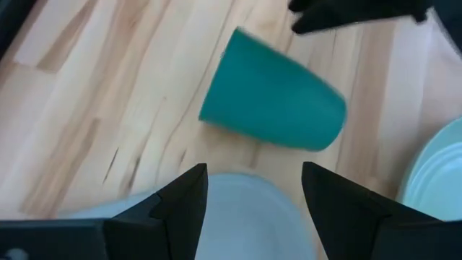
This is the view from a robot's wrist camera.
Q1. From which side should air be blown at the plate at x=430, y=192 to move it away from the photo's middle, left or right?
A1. Left

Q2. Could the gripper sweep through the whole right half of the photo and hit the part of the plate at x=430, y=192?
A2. Yes

